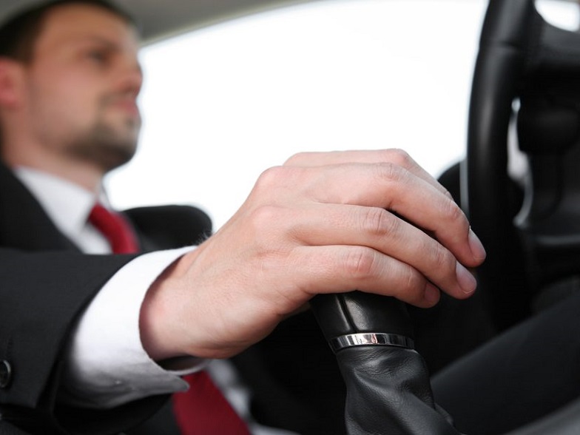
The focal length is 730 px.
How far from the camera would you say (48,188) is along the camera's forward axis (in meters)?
1.33

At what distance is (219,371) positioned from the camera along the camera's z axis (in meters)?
1.27

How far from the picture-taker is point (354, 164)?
428 mm

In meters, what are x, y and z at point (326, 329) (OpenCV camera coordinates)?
(0.02, 0.06, 0.42)

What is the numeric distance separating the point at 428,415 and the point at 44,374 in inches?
12.9

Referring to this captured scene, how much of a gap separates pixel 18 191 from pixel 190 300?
65 cm

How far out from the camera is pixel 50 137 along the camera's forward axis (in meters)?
1.40

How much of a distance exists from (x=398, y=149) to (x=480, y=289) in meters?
0.45

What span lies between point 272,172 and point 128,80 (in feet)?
3.48

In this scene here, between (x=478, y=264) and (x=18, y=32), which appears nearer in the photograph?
(x=478, y=264)

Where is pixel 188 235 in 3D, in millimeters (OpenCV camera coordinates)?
(-179, 32, 1292)

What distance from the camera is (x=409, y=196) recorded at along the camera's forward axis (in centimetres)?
42

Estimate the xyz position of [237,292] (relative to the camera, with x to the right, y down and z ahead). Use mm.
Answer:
(-34, 49, 477)

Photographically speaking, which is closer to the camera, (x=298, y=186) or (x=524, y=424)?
(x=298, y=186)

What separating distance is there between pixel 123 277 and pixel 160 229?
33.8 inches

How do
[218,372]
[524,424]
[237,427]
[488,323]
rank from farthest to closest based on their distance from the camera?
[218,372] → [237,427] → [488,323] → [524,424]

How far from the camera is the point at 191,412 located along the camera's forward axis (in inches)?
37.7

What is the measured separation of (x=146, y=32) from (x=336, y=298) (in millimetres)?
1348

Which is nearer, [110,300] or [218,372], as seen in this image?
[110,300]

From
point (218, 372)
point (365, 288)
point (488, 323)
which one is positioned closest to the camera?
point (365, 288)

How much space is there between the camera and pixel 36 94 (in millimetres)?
1467

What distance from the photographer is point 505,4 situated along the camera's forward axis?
0.72 m

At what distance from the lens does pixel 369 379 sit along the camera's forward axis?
39cm
